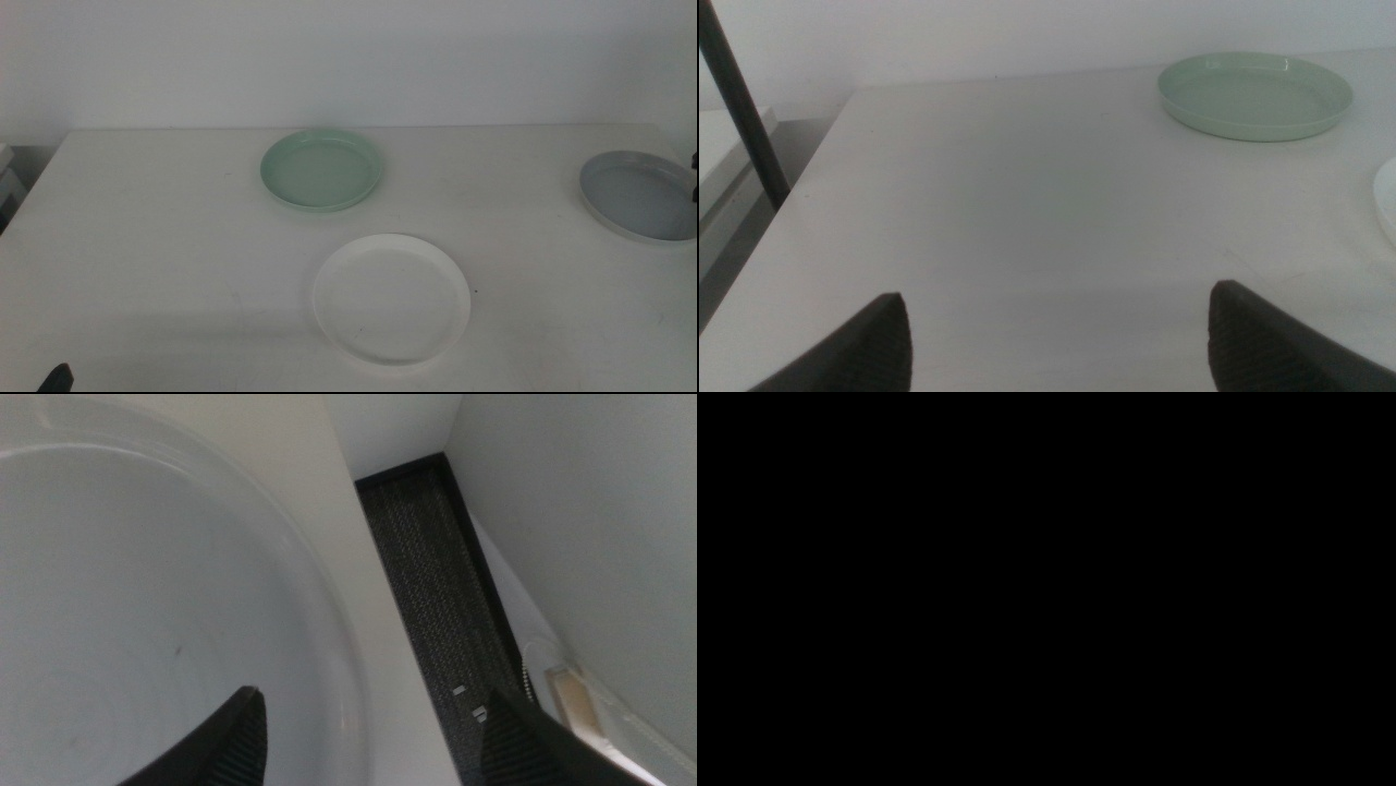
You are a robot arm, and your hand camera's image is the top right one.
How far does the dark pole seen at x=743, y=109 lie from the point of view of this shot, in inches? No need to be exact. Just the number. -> 15
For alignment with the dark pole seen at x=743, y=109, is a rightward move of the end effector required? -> no
